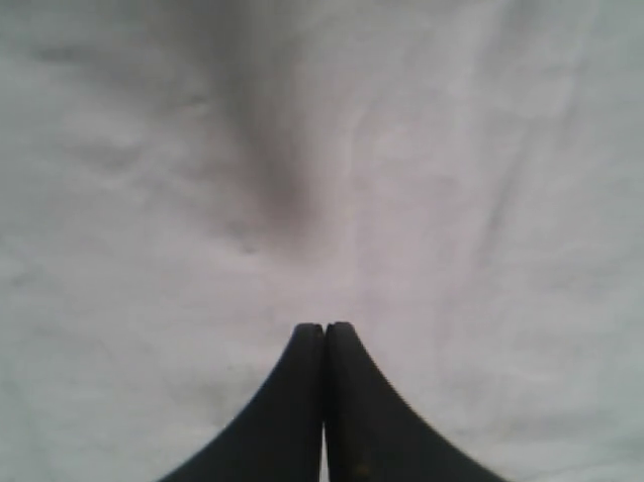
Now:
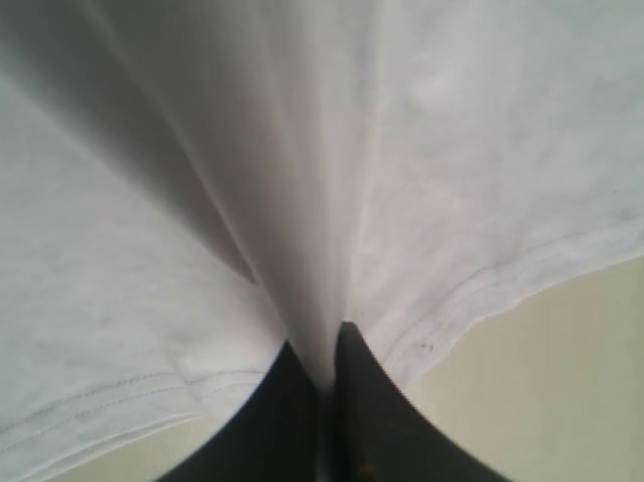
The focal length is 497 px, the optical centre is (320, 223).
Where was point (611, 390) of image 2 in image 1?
out of view
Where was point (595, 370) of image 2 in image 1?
out of view
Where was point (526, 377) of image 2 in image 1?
out of view
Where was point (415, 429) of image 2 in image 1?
on the gripper
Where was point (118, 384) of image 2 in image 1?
out of view
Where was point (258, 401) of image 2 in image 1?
on the gripper
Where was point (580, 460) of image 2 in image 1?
out of view
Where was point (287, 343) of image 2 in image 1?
on the gripper
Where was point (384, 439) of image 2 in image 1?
on the gripper
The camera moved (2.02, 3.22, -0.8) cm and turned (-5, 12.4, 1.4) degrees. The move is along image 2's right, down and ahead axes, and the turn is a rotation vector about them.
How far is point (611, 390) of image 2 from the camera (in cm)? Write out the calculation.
Match in image 1: out of view, so can't triangulate
Estimated depth ~ 26.0 cm
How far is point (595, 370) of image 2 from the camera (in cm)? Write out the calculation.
Match in image 1: out of view, so can't triangulate
Estimated depth ~ 25.1 cm
